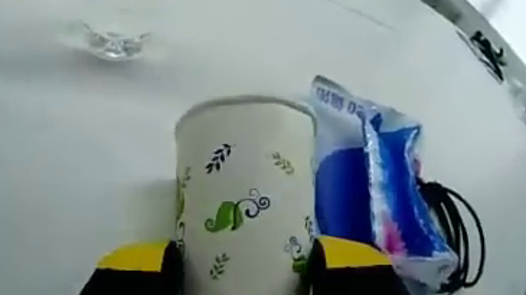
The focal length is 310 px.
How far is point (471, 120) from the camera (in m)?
0.481
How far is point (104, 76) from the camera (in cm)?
19.8
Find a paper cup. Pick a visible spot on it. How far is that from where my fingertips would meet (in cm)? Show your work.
Where the fingertips would meet: pixel (237, 224), depth ≈ 12.4 cm
Paper cup: pixel (244, 148), depth ≈ 10.5 cm
Forward = object depth - fingertip depth = 10.5 - 12.4 = -1.9 cm
Right of the fingertips ≈ 0.3 cm
Down from the fingertips ≈ -3.6 cm
Distance = sqrt(forward^2 + right^2 + down^2) = sqrt((-1.9)^2 + 0.3^2 + (-3.6)^2) = 4.1 cm
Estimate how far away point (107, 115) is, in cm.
18.0
